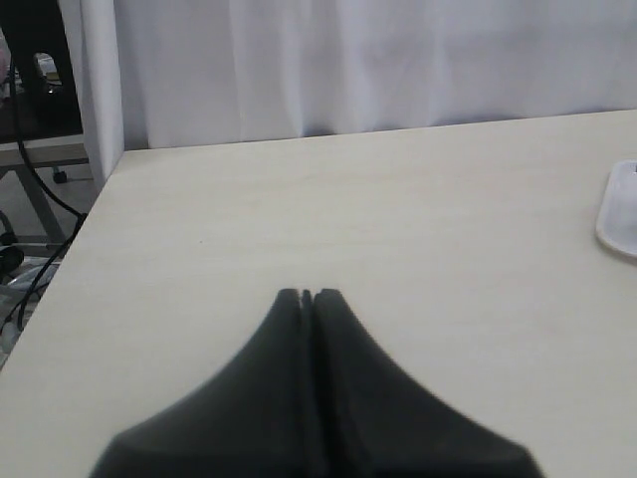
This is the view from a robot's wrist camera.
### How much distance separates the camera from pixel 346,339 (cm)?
9.2 centimeters.

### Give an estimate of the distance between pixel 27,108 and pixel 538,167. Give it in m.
0.727 meters.

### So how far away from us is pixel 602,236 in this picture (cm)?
43.2 centimeters.

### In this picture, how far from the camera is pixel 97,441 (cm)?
30.9 centimeters.

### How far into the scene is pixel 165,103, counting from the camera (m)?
0.654 meters.

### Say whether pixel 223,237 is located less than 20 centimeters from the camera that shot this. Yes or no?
No.

